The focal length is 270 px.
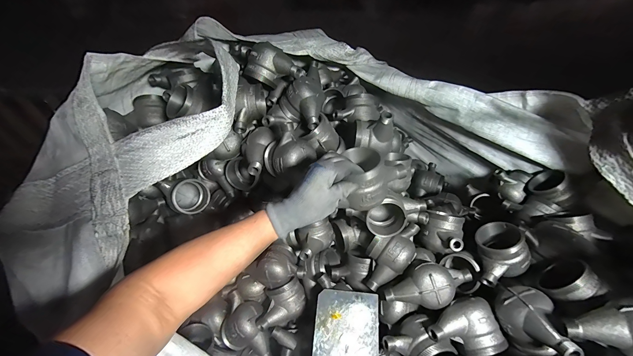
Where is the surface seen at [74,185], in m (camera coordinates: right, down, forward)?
(-0.386, 0.012, 0.430)

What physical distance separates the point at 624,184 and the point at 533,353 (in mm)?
310

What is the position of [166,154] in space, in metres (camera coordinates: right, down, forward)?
(-0.226, -0.035, 0.406)

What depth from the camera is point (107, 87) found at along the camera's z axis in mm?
566

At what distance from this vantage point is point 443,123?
0.80 m

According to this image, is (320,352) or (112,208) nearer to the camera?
(112,208)

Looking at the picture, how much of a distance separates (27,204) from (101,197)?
17.2 centimetres

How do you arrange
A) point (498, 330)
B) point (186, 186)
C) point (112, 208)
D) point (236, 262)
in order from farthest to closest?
point (186, 186)
point (498, 330)
point (112, 208)
point (236, 262)

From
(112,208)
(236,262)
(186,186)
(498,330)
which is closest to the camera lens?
(236,262)

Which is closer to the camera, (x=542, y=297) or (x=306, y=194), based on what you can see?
(x=306, y=194)

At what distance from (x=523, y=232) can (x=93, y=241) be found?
0.74m

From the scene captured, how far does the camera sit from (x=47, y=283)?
1.302 feet

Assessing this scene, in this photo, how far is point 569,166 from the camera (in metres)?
0.62

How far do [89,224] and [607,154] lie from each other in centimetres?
68.3

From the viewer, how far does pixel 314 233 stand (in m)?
0.62

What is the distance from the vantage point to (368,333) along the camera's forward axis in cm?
51.6

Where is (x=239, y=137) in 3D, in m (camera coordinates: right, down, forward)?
(-0.169, -0.089, 0.594)

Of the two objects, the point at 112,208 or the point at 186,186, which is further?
the point at 186,186

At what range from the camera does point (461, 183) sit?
96.5 centimetres

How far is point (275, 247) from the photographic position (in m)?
0.64

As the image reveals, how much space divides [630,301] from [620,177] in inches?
7.72

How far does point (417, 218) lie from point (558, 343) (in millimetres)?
276

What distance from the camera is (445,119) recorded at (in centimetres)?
74.8
